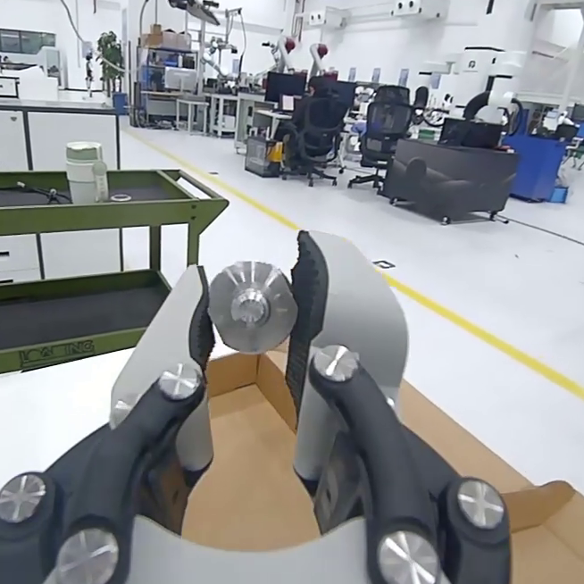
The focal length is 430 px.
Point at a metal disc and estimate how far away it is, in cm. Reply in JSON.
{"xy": [252, 301], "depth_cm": 11.7}
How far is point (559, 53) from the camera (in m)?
5.590
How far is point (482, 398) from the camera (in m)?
1.571
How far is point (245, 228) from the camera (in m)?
3.142
